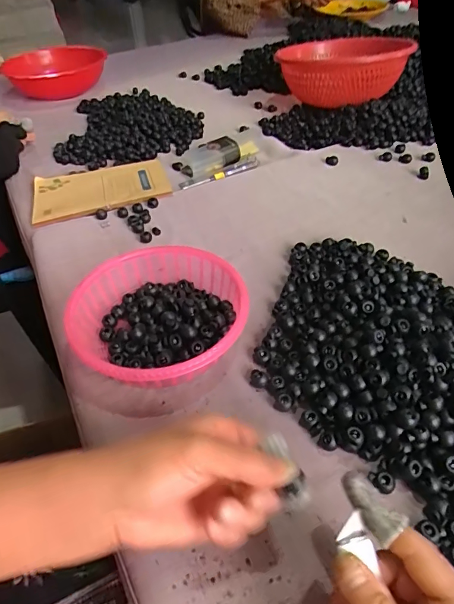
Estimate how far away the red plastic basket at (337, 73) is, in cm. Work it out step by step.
Opposite edges: (276, 62), (417, 44)
True size ≈ 29.1 cm
Size in the image = √((417 − 276)² + (62 − 44)²) = 142 px
Focal length ≈ 430 px
Distance from the camera = focal length × true size ÷ size in the image = 430 × 29.1 ÷ 142 = 88.1 cm
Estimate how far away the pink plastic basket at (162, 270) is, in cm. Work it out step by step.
Opposite edges: (63, 315), (248, 315)
True size ≈ 18.4 cm
Size in the image = 248 − 63 = 185 px
Distance from the camera = focal length × true size ÷ size in the image = 430 × 18.4 ÷ 185 = 42.8 cm
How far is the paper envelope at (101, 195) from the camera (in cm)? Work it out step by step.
Opposite edges: (32, 203), (168, 175)
True size ≈ 22.0 cm
Size in the image = √((168 − 32)² + (203 − 175)²) = 139 px
Distance from the camera = focal length × true size ÷ size in the image = 430 × 22.0 ÷ 139 = 68.1 cm
